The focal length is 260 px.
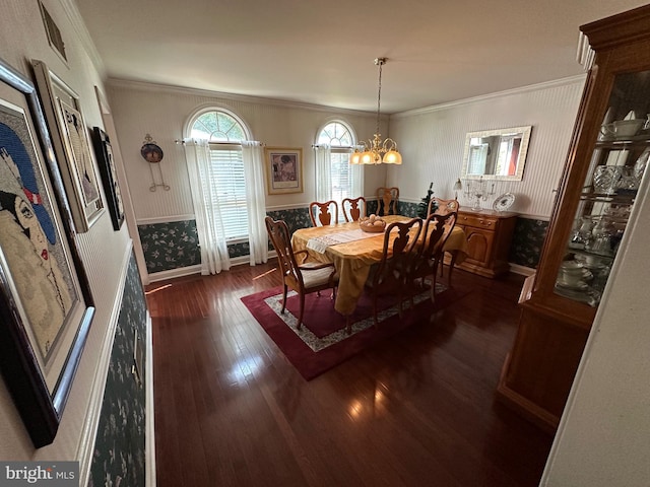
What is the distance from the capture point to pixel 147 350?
81.3 inches

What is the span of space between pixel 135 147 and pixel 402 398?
375cm

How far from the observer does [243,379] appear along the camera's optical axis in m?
1.89

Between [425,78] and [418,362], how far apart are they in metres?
2.87

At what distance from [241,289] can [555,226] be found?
120 inches

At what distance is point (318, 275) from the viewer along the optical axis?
97.8 inches

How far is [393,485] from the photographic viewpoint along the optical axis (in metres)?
1.27

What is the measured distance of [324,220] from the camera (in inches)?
139

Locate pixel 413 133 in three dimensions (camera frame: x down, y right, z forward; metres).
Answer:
(-1.99, 1.60, 4.71)

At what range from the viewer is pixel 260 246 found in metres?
4.11

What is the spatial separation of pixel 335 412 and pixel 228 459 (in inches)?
25.3

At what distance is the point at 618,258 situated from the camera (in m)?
0.59

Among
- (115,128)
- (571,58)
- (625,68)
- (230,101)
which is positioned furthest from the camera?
(230,101)

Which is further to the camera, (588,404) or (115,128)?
(115,128)

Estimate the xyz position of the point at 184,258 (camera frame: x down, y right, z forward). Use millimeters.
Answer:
(206, -1972, 3654)

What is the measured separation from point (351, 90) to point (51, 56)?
115 inches

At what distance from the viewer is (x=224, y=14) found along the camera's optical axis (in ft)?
5.32

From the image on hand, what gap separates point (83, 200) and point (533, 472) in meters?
2.48

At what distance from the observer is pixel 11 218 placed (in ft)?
1.65

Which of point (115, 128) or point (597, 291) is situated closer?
point (597, 291)

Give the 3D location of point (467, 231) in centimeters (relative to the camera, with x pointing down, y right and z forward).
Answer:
(-16, 201, 366)

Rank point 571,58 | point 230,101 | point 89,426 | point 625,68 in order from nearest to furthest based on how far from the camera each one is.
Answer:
point 89,426
point 625,68
point 571,58
point 230,101

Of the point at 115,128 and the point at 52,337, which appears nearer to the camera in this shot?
the point at 52,337
